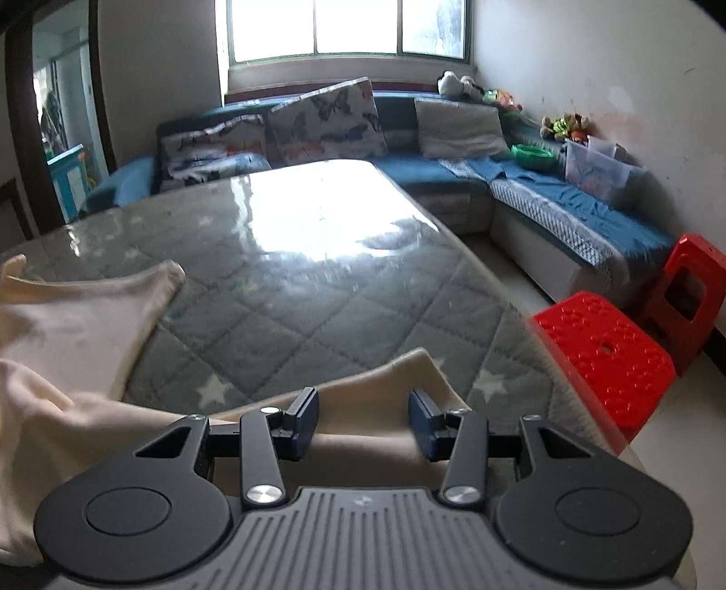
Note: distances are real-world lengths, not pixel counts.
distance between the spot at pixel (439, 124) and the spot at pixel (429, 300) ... 200.0 centimeters.
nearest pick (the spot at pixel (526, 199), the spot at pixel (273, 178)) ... The spot at pixel (273, 178).
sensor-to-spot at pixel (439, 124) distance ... 179.6 centimeters.
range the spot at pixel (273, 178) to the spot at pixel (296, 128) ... 143.2 centimeters.
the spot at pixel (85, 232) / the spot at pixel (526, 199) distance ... 154.3 centimeters.
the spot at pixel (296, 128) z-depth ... 161.5 centimeters.
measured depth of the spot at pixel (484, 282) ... 25.8 centimeters.
